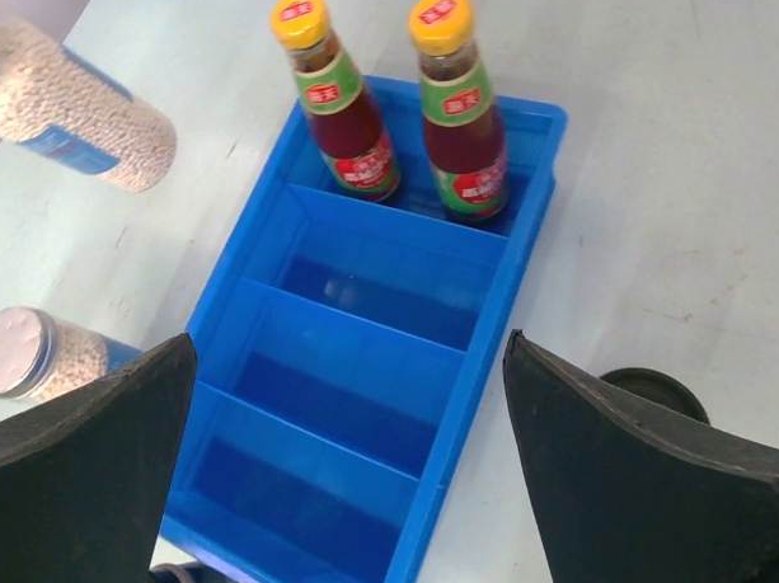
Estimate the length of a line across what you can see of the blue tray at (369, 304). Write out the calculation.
Actual span ≈ 19.9 cm
Edge pixels: (210, 277), (485, 377)
Apparent span = sqrt((485 - 210)^2 + (377 - 277)^2) = 293 px
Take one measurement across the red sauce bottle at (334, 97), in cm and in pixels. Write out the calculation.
Actual span ≈ 4.2 cm
Edge pixels: (304, 109), (366, 86)
Apparent span = sqrt((366 - 304)^2 + (109 - 86)^2) = 66 px
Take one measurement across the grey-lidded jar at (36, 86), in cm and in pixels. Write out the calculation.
Actual span ≈ 5.6 cm
Edge pixels: (12, 141), (57, 42)
Apparent span = sqrt((57 - 12)^2 + (141 - 42)^2) = 109 px
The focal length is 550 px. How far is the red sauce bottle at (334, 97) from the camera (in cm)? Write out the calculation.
Distance from the camera = focal length * actual span / apparent span = 550 * 4.2 / 66 = 35.0 cm
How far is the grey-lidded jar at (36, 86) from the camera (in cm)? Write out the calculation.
Distance from the camera = focal length * actual span / apparent span = 550 * 5.6 / 109 = 28.3 cm
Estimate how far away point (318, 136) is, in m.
0.38
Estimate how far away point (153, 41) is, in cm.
63.1
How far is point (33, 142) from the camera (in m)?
0.29
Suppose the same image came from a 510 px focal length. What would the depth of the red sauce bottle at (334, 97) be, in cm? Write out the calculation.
Distance from the camera = focal length * actual span / apparent span = 510 * 4.2 / 66 = 32.5 cm
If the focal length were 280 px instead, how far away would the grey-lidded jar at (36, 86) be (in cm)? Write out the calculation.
Distance from the camera = focal length * actual span / apparent span = 280 * 5.6 / 109 = 14.4 cm
